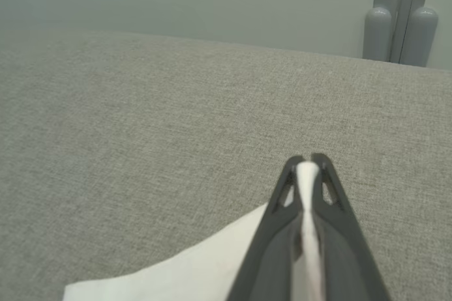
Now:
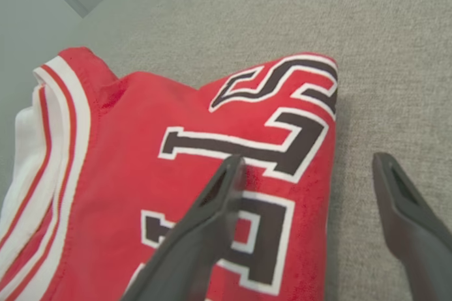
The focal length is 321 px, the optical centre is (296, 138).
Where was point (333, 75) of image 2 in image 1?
moved
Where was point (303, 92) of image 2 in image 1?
moved
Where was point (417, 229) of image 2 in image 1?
on the gripper
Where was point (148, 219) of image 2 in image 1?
out of view
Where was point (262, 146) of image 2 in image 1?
moved
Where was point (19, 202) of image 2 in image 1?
out of view
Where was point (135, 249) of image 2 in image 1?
out of view
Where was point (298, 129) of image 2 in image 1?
moved
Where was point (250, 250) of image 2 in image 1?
out of view
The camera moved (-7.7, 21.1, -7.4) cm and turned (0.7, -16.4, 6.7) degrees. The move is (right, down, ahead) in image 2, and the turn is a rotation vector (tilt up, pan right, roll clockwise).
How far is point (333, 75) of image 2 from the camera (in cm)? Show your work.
In image 1: it moved, so can't triangulate
Depth ≈ 12.7 cm
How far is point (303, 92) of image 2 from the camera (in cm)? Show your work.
In image 1: it moved, so can't triangulate
Depth ≈ 11.8 cm
